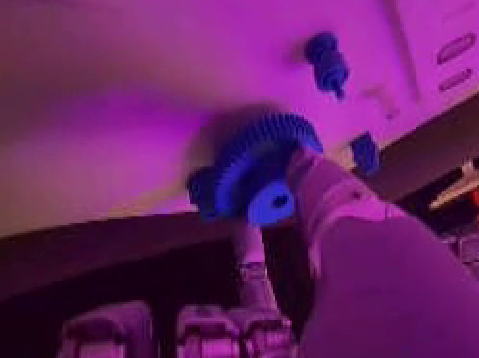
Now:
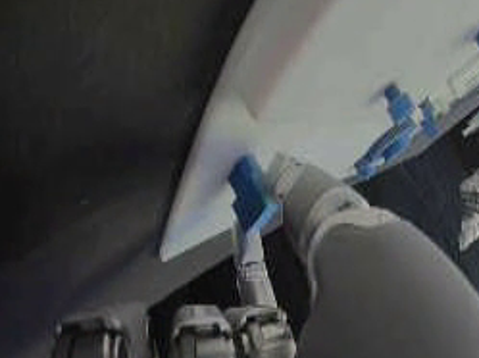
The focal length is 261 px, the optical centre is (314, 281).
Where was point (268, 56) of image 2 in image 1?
out of view
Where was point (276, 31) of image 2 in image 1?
out of view
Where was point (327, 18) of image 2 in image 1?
out of view
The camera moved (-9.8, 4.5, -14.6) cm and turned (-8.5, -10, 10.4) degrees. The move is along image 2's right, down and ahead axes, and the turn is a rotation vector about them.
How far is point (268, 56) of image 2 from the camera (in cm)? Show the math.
In image 1: out of view, so can't triangulate
Estimated depth ≈ 6.2 cm
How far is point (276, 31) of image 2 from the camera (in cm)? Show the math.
In image 1: out of view, so can't triangulate
Estimated depth ≈ 5.7 cm
